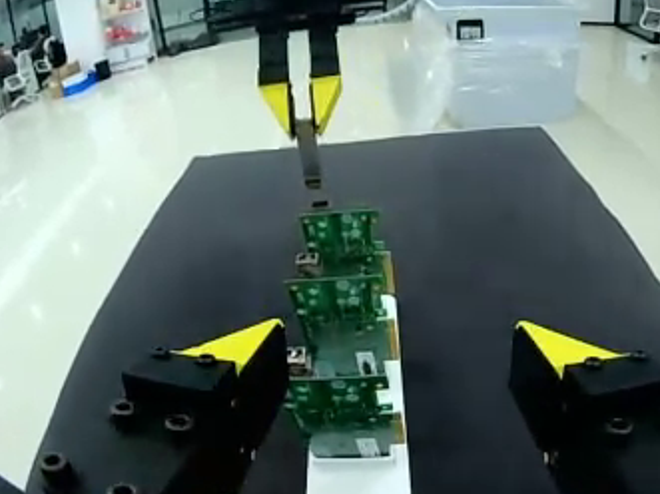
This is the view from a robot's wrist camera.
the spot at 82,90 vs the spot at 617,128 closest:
the spot at 617,128
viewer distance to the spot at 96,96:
451 centimeters
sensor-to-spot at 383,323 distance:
30 centimeters
